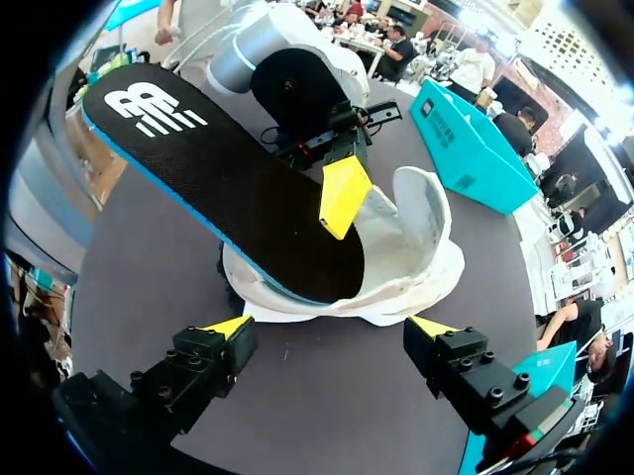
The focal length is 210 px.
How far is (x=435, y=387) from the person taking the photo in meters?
0.06

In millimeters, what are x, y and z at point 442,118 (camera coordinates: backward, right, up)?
(-392, 272, 308)

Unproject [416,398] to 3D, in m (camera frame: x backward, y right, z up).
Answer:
(-0.200, 0.111, -0.202)

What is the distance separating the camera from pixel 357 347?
216 millimetres

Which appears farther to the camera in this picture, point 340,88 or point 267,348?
point 267,348

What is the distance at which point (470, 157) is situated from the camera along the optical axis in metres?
0.32

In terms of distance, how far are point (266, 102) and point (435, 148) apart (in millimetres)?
434

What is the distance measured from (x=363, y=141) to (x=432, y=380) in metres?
0.15

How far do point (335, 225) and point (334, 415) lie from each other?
21.0 centimetres

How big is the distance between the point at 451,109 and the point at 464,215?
25.8cm

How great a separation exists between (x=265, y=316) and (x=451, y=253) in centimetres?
22.6

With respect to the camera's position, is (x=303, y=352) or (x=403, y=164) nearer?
(x=303, y=352)

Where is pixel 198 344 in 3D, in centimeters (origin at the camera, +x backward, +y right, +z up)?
(-6.1, -5.1, -3.9)

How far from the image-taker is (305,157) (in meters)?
0.17

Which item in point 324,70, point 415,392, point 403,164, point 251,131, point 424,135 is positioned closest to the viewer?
point 324,70

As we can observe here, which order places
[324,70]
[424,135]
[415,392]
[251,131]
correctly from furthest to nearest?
[424,135] > [251,131] > [415,392] > [324,70]

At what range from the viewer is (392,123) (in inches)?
18.38

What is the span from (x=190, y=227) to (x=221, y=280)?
85mm

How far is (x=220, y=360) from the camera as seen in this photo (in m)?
0.07

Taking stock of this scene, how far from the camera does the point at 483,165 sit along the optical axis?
319 mm

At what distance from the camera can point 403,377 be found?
0.690ft

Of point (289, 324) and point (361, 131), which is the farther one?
point (289, 324)

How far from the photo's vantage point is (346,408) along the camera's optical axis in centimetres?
18.0
